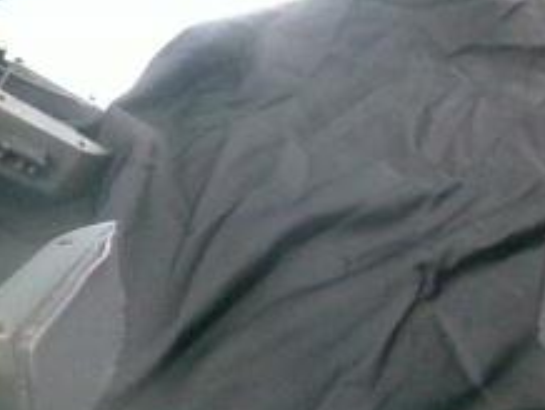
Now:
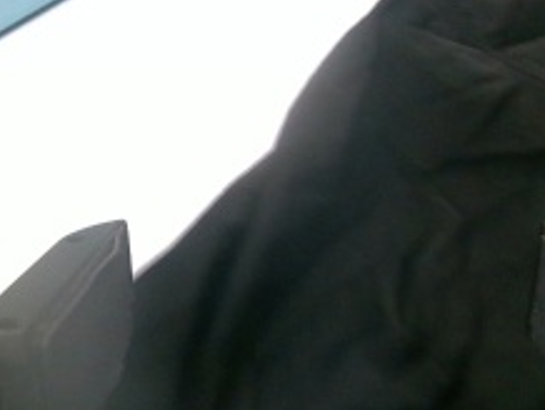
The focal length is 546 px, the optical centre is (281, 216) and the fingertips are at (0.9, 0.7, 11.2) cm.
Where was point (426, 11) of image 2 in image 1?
out of view
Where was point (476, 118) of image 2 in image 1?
[491, 21]
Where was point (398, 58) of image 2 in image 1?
out of view
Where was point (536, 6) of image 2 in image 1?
out of view
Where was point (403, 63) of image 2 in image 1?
out of view
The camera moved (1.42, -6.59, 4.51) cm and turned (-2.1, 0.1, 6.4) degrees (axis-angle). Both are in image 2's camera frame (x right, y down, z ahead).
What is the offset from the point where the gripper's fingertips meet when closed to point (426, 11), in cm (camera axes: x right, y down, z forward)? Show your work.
In image 1: out of view, so can't triangulate
Depth: about 19.7 cm
Right of the camera = (x - centre x) * depth / focal length = (426 - 281) * 19.7 / 546 = 5.2 cm
Down from the camera = (y - centre y) * depth / focal length = (11 - 216) * 19.7 / 546 = -7.4 cm
From the fingertips = (right, down, depth) - fingertips = (5.2, -7.4, 19.7) - (0.9, 0.7, 11.2) = (4.3, -8.1, 8.5) cm
Would the fingertips close on that exact spot? no
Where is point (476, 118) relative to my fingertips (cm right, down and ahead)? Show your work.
In image 1: (491, 21)
Lens distortion: small
With the camera's turn undone = (491, 21) rotated by (2.1, -0.1, -6.4) degrees = (469, -24)
Parallax in y = -24 - 118 = -142 px
Pixels from centre = -24 - 216 = -240 px
Depth = (focal length * move down - pixels from centre * move ahead) / parallax = (546 * (-6.59) - (-240) * 4.51) / (-142) = (-3598.14 - (-1082.4)) / (-142) = -2515.74 / (-142) = 17.7 cm
Right of the camera = (x - centre x) * depth / focal length = (476 - 281) * 17.7 / 546 = 6.3 cm
Down from the camera = (y - centre y) * depth / focal length = (118 - 216) * 17.7 / 546 = -3.2 cm
From the fingertips = (right, down, depth) - fingertips = (6.3, -3.2, 17.7) - (0.9, 0.7, 11.2) = (5.4, -3.9, 6.5) cm
Would the fingertips close on that exact spot? no
